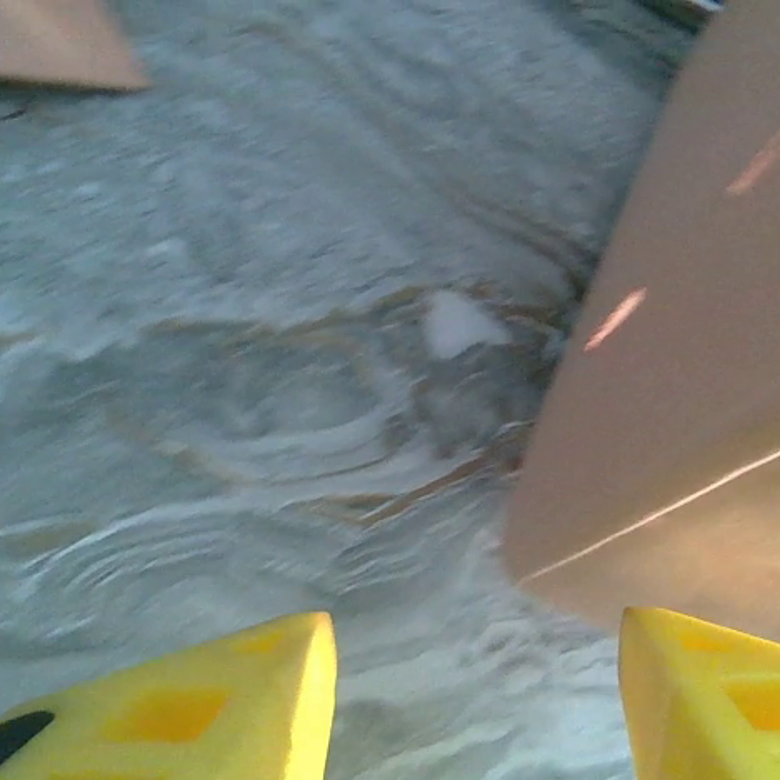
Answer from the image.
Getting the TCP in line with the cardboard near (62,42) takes 3.3 inches to the left and 3.2 inches up.
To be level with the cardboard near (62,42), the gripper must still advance 3.2 inches.
